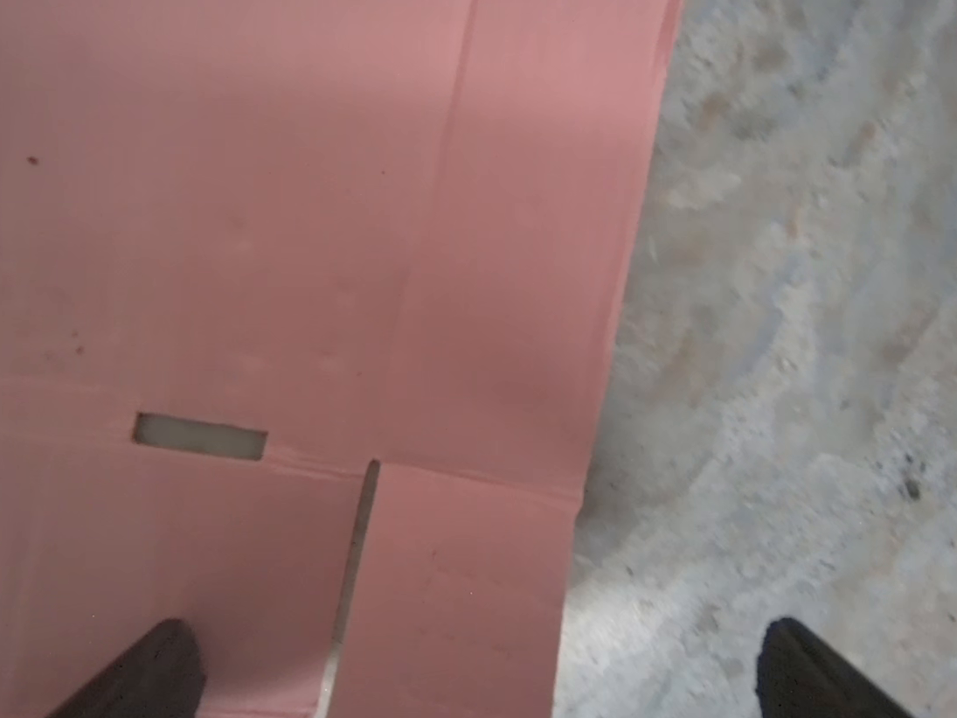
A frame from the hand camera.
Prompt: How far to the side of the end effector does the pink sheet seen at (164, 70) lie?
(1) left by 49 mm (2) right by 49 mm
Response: (1) left by 49 mm

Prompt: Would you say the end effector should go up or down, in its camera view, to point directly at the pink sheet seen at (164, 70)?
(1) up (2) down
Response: (1) up

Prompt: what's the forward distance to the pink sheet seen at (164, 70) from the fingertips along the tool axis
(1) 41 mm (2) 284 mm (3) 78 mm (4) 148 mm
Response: (1) 41 mm

